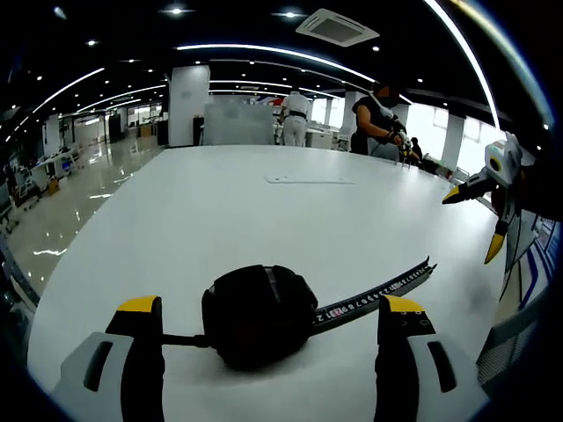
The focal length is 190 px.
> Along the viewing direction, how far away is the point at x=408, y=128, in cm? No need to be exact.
About 431 centimeters from the camera.
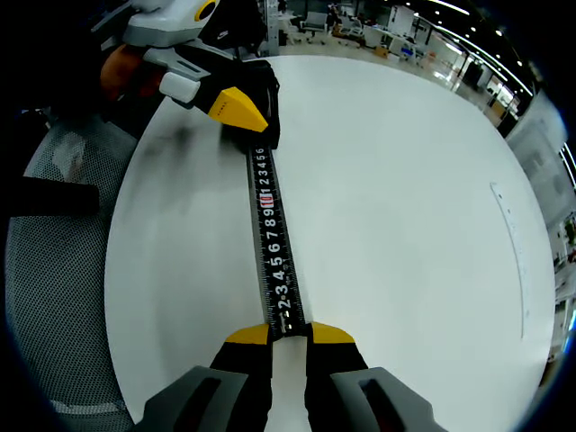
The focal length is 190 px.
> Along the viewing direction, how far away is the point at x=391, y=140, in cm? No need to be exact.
About 20 centimeters from the camera.
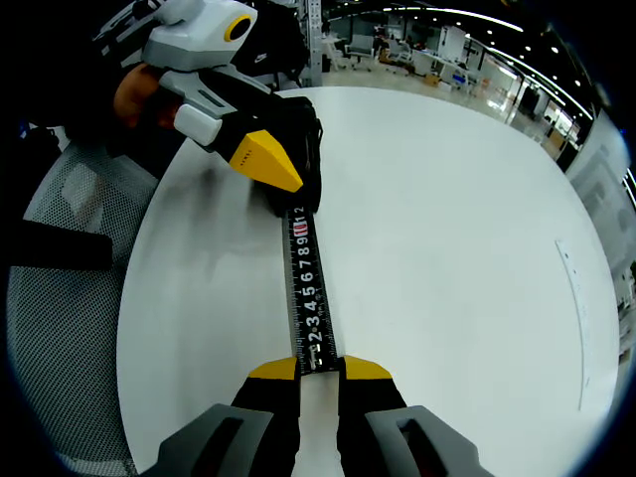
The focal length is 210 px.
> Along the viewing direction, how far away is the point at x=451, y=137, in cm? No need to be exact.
About 26 centimeters from the camera.
